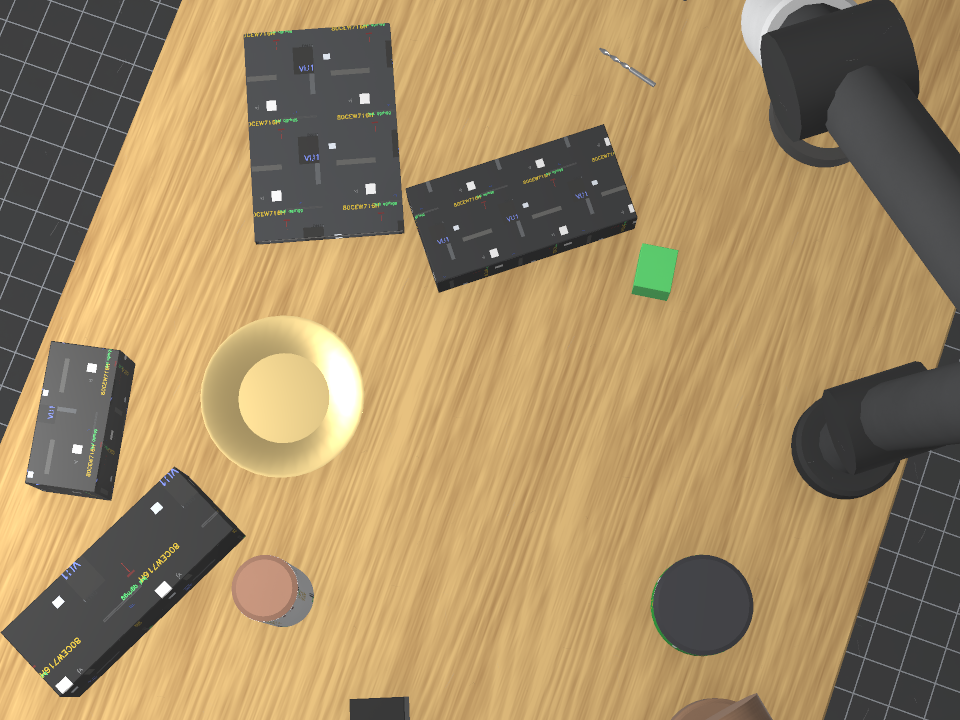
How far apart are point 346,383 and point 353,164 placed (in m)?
0.199

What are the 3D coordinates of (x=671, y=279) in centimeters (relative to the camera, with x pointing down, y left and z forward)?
(-7.0, -16.7, 159.7)

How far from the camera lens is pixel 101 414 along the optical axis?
5.088 feet

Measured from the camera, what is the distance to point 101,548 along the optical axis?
152.5 cm

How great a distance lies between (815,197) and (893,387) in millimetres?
368

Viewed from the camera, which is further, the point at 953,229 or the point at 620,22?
the point at 620,22

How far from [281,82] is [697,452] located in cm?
50.1

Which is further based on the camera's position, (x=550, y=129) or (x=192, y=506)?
(x=550, y=129)

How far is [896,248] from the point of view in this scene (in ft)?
5.368

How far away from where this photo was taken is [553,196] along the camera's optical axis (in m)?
1.605

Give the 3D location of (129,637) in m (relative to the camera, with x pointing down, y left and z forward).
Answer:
(0.233, 0.295, 1.539)

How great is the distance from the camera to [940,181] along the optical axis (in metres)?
1.046

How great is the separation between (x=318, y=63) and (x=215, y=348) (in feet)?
0.904

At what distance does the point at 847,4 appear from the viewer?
1.181m

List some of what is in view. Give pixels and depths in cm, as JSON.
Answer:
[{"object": "box", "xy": [80, 421], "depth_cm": 155.0}, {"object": "plate", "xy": [282, 396], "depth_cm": 161.5}]

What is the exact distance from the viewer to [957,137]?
5.426 feet

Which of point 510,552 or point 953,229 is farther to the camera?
point 510,552

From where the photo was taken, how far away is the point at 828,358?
1.619 metres
